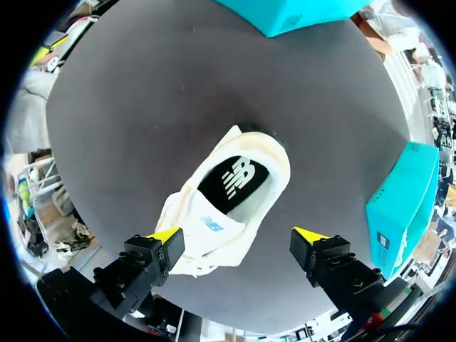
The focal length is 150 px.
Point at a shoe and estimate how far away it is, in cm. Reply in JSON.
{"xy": [267, 167], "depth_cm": 12.0}
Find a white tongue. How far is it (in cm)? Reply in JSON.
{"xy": [203, 227], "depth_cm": 14.7}
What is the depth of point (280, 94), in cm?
20.3
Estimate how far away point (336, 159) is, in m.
0.232
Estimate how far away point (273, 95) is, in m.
0.204
